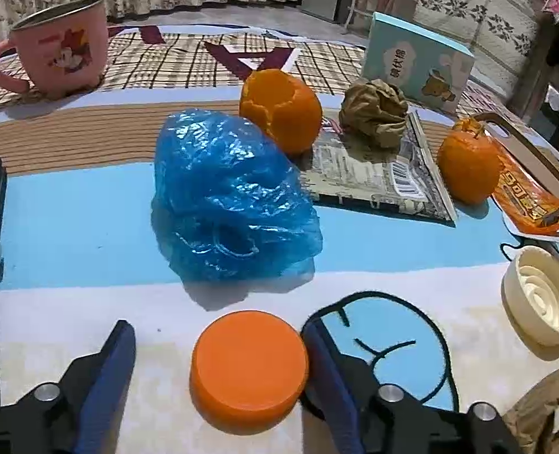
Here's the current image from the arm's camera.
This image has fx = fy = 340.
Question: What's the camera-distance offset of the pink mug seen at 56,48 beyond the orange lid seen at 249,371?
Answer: Looks like 8.2 centimetres.

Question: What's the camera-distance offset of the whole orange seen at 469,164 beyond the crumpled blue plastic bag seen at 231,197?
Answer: Looks like 6.9 centimetres.

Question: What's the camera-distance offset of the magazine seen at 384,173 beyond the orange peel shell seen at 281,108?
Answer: Looks like 3.4 centimetres.

